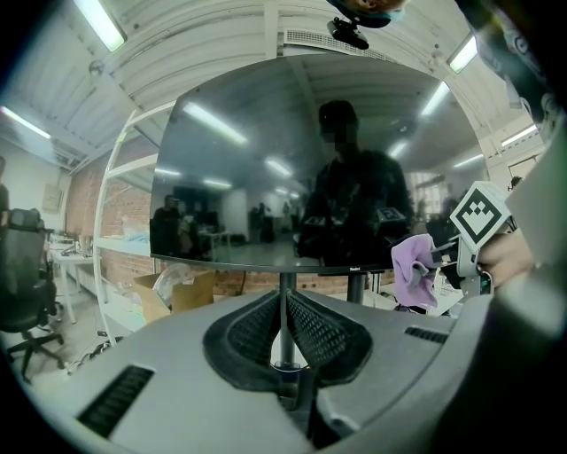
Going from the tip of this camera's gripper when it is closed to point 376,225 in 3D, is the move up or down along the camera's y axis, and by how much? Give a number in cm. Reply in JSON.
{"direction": "up", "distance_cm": 5.0}

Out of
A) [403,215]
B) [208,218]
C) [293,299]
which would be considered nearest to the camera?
[293,299]

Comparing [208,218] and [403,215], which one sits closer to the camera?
[403,215]

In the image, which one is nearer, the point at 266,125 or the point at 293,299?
the point at 293,299

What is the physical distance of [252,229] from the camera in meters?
0.30

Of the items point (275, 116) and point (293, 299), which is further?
point (275, 116)

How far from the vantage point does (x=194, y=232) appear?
1.080ft

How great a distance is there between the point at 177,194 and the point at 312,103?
18.17 inches

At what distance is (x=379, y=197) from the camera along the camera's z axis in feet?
0.81

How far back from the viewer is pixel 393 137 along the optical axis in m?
0.23

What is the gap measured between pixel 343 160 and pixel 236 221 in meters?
0.28

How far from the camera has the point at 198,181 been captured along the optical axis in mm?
329

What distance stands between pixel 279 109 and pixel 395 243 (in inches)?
16.93

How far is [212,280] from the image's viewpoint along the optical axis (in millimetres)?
741

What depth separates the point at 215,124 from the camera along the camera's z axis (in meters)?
0.33

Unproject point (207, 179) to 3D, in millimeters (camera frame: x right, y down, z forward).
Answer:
(-201, -120, 323)

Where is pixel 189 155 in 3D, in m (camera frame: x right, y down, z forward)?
(-0.290, -0.213, 0.339)

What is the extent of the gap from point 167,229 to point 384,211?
594 millimetres

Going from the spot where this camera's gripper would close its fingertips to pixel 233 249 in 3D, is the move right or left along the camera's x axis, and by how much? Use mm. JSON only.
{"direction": "left", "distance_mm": 126}

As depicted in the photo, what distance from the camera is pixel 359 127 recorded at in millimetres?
251

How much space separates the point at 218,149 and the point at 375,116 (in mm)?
421

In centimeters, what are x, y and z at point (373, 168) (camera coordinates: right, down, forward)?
(19.8, -12.2, 24.7)

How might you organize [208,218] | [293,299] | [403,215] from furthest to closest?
1. [208,218]
2. [403,215]
3. [293,299]

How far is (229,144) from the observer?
0.31m

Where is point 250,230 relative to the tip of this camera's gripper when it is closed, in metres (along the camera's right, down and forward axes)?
(-0.082, -0.037, 0.189)

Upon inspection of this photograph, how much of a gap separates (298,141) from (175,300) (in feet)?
2.39

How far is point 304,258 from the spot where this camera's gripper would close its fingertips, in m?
0.17
